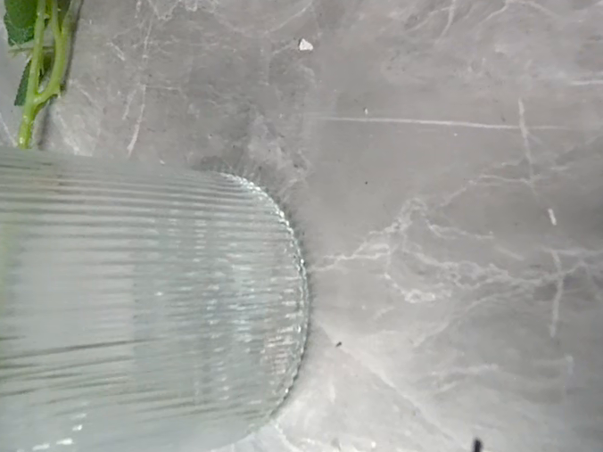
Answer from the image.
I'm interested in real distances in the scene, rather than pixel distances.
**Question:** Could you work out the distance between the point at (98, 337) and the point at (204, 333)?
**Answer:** 0.030 m

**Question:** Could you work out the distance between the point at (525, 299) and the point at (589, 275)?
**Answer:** 0.017 m

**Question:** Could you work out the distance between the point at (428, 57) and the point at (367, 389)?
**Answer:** 0.096 m

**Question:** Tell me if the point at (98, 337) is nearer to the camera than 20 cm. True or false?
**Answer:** true

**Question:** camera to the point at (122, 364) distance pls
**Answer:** 0.157 m

